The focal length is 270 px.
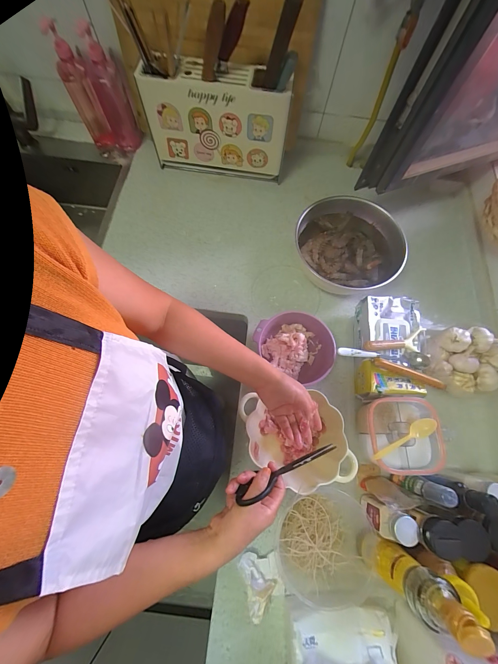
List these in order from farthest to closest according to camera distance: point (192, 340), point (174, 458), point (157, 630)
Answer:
point (157, 630) → point (192, 340) → point (174, 458)

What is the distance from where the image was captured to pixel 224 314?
684 mm

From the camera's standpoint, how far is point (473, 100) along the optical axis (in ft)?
1.655

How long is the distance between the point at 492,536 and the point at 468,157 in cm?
78.7

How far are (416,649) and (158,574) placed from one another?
0.467m

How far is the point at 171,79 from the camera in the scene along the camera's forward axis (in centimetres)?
58.2

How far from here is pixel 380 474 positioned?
55.5cm

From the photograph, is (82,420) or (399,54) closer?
(82,420)

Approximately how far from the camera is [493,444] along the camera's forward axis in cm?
57.9

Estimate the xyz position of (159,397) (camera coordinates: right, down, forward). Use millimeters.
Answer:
(-109, 80, 328)

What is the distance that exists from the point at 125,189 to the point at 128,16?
1.172ft

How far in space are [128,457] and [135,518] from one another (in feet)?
0.197

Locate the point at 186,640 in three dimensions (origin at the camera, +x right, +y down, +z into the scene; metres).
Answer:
(-0.213, 1.057, 0.923)

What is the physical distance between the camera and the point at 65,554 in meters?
0.213

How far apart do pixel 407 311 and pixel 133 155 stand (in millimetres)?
892

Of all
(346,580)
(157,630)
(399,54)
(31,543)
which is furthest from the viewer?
(157,630)

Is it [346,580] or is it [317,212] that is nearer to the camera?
[346,580]

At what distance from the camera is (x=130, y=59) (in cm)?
66.4

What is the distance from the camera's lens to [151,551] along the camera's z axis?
1.127 ft

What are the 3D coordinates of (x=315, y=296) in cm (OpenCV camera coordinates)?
(17.0, -9.1, 69.0)

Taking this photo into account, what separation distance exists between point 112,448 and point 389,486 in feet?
1.664

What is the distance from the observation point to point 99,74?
2.223ft

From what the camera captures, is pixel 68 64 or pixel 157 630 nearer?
pixel 68 64
